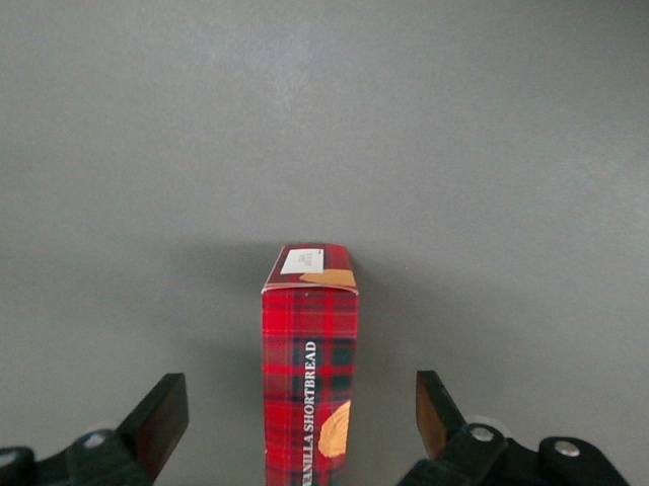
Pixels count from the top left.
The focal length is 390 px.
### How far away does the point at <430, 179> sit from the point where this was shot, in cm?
26.1 cm

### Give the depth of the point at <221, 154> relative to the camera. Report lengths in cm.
25.4 cm

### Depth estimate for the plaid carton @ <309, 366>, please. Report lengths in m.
0.169 m

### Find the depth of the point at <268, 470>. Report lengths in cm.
18.5 cm

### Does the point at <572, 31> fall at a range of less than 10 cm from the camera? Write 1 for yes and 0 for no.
0

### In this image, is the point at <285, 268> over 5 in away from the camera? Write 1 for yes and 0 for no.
1

